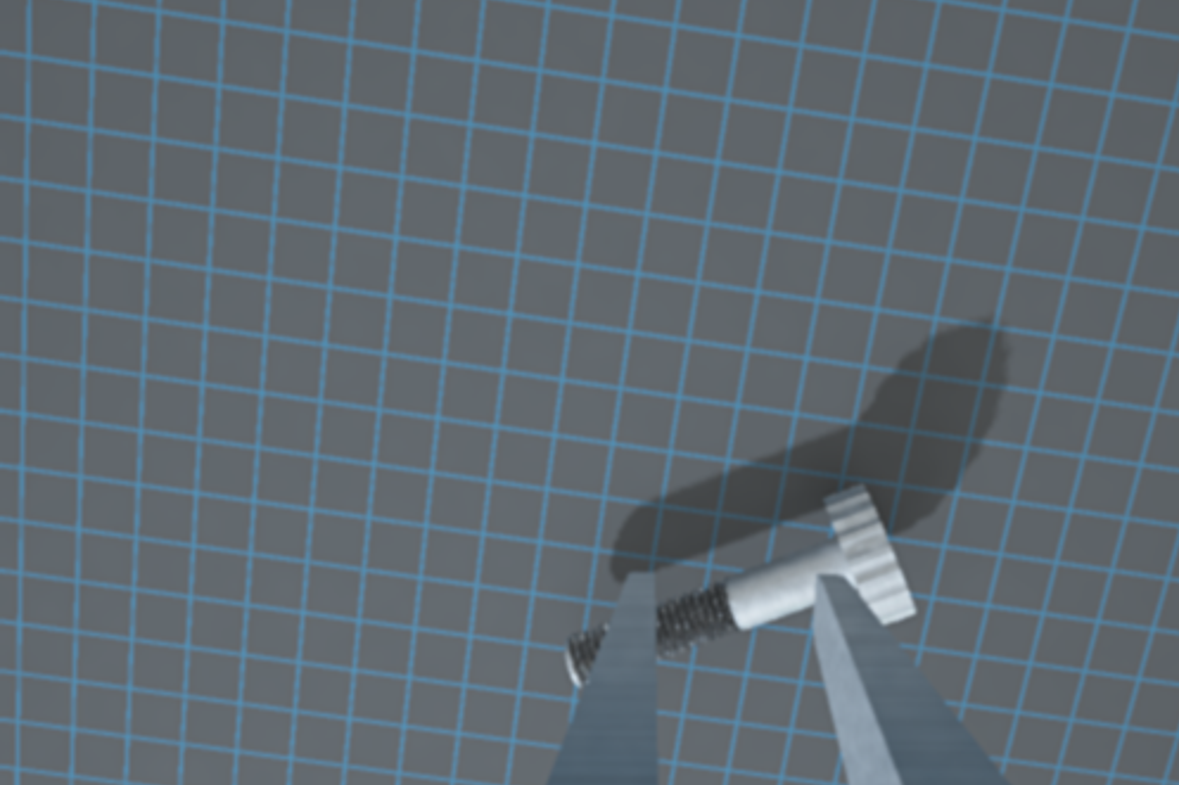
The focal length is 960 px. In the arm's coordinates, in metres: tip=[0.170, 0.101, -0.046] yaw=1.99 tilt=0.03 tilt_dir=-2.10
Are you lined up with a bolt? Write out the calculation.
Bolt: at (774, 586)
Going straight down, the gripper lands at: (714, 442)
Offset right in the picture ≈ 0.009 m
Offset up in the picture ≈ -0.017 m
Picture right, in the arm's axes = (cos(yaw), sin(yaw)) = (cos(1.99), sin(1.99)) = (-0.407, 0.913)
Picture up, in the arm's axes = (-sin(yaw), cos(yaw)) = (-0.913, -0.407)
Move = offset right × picture right + offset up × picture up = 0.009 × (-0.407, 0.913) + (-0.017) × (-0.913, -0.407) = (0.012, 0.015) m
Target = tip + move = (0.170, 0.101) + (0.012, 0.015) = (0.182, 0.116) m
Length of the move = √(0.012² + 0.015²) = 0.019 m
Lined up (within 0.02 m)? 0.019 < 0.02, so yes
